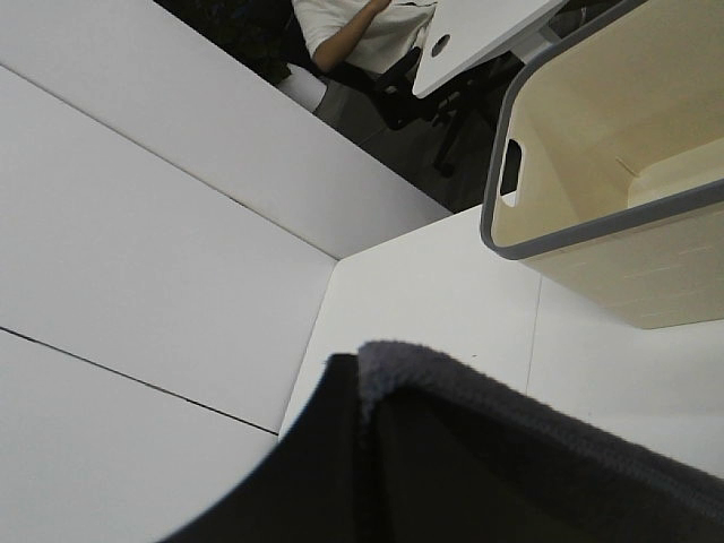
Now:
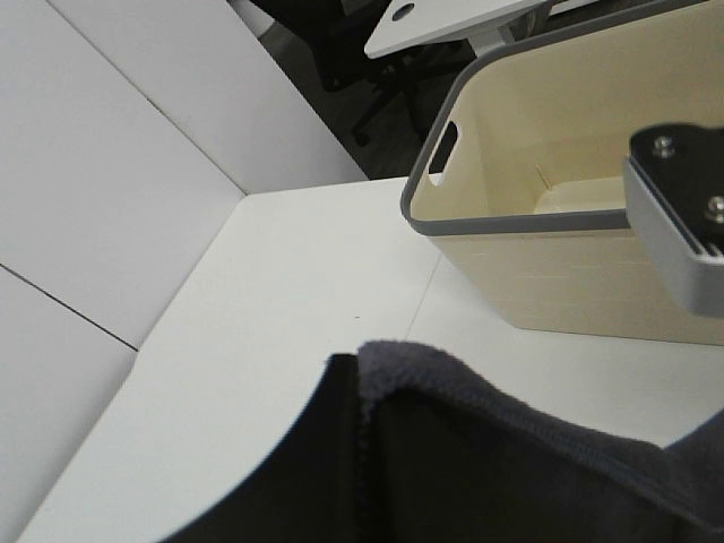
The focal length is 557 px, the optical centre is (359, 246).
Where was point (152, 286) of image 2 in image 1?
[274, 369]
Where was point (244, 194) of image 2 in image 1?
[336, 260]
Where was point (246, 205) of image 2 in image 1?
[340, 270]
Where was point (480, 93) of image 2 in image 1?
[533, 103]
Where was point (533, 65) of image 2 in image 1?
[579, 60]
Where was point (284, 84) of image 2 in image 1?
[347, 148]
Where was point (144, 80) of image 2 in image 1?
[224, 184]
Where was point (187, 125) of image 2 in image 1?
[270, 211]
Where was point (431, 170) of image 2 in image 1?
[503, 191]
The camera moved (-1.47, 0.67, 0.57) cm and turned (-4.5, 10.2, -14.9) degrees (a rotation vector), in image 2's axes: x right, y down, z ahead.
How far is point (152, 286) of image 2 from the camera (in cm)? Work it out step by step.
Same point in image 1: (274, 369)
Lens distortion: small
Corrected for the turn = (274, 369) rotated by (4.5, -10.2, 14.9) degrees = (147, 289)
Shift in x = 147 − 152 = -5 px, too small to triangulate
Estimated depth ≈ 114.0 cm
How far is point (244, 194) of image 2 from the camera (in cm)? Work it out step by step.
Same point in image 1: (336, 260)
Lens distortion: small
Corrected for the turn = (336, 260) rotated by (4.5, -10.2, 14.9) degrees = (239, 197)
Shift in x = 239 − 244 = -5 px, too small to triangulate
Estimated depth ≈ 132.5 cm
